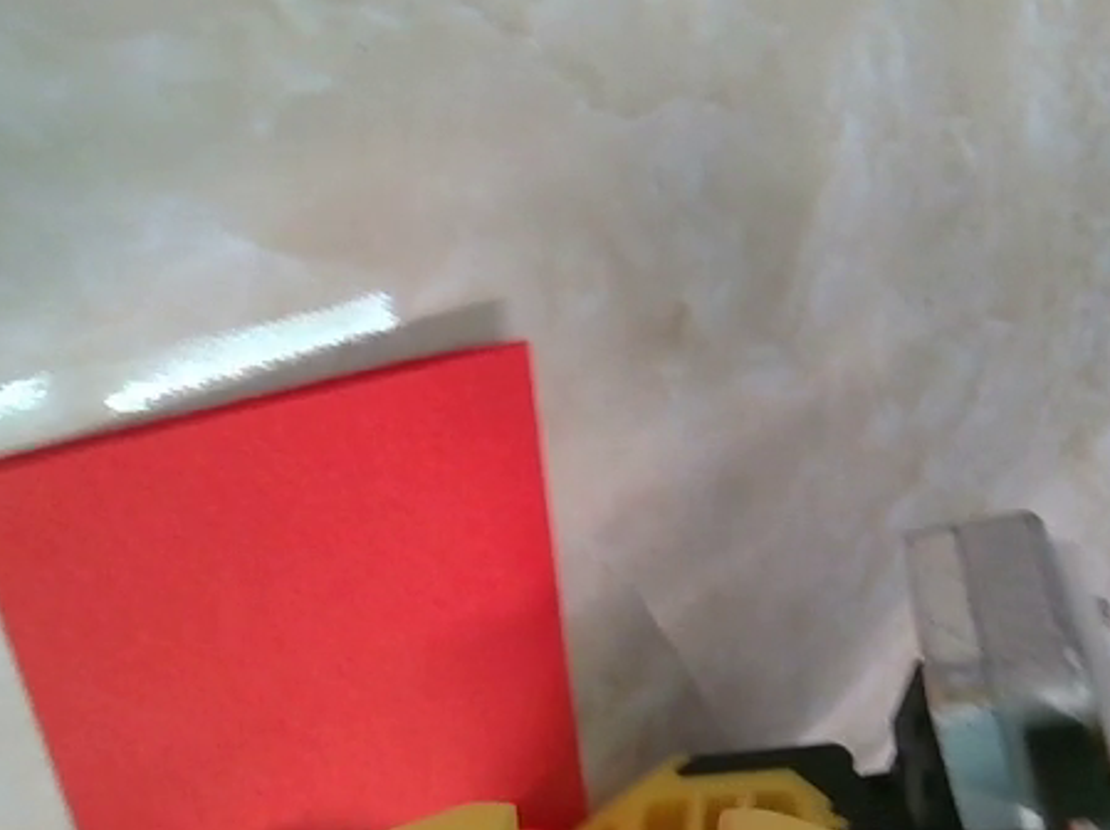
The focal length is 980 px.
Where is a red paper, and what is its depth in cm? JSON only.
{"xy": [278, 606], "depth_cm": 16.5}
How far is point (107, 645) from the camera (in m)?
0.146
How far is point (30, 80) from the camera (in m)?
0.131
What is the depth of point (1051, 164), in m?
0.346
